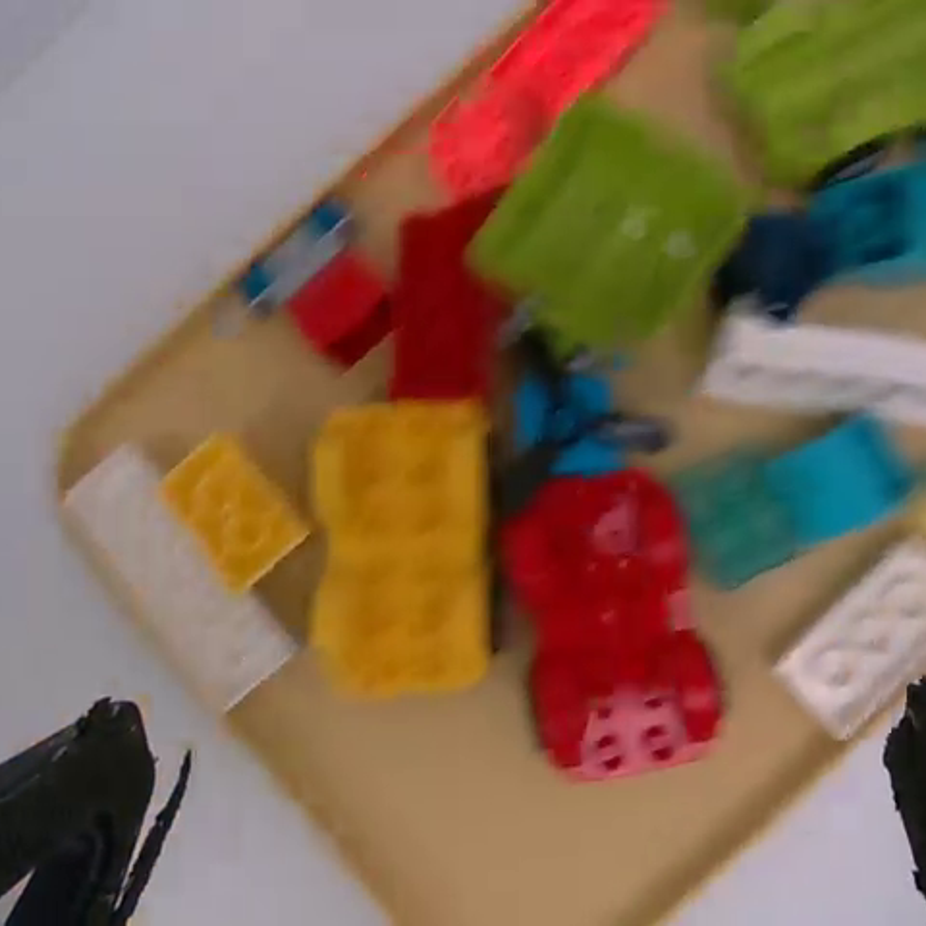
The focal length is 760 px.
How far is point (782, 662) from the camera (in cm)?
25.0
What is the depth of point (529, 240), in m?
0.24
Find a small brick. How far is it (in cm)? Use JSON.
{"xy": [238, 510], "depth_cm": 26.2}
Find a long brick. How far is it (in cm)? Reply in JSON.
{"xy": [184, 589], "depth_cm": 26.9}
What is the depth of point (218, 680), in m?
0.27
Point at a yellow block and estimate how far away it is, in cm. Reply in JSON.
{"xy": [400, 550], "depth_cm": 24.5}
